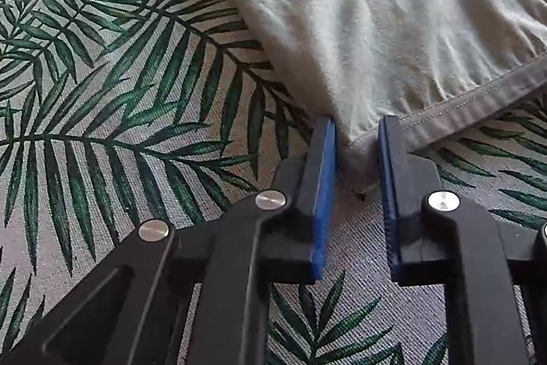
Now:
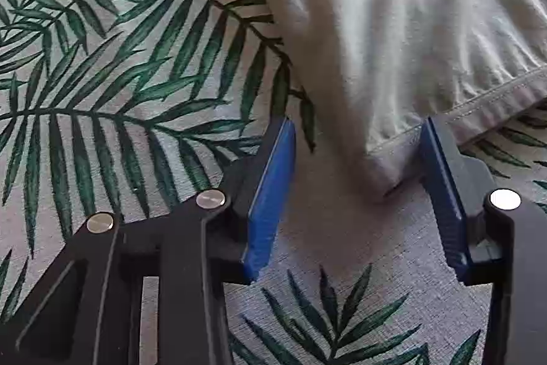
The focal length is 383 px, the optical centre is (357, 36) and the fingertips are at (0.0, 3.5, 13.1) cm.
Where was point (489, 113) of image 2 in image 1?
[457, 116]
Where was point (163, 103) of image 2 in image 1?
[149, 127]
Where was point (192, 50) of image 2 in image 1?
[173, 77]
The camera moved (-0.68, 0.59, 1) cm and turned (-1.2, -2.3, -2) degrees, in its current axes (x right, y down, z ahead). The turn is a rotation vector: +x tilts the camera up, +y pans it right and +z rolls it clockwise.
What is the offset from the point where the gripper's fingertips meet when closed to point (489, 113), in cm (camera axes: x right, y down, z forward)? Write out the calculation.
Match in image 1: (457, 116)
Lens distortion: too large to triangulate
Estimated depth ~ 13.3 cm
Right of the camera ~ 4.8 cm
Down from the camera ~ 2.8 cm
Offset = (right, down, depth) - fingertips = (4.8, 2.8, 13.3) - (0.0, 3.5, 13.1) = (4.8, -0.7, 0.2) cm
If I closed now, would that point be between the fingertips? maybe
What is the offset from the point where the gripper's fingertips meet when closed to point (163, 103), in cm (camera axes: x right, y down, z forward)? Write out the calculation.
Match in image 1: (149, 127)
Lens distortion: too large to triangulate
Estimated depth ~ 12.6 cm
Right of the camera ~ -7.1 cm
Down from the camera ~ 2.4 cm
Offset = (right, down, depth) - fingertips = (-7.1, 2.4, 12.6) - (0.0, 3.5, 13.1) = (-7.1, -1.1, -0.5) cm
If I closed now, would that point be between the fingertips? no
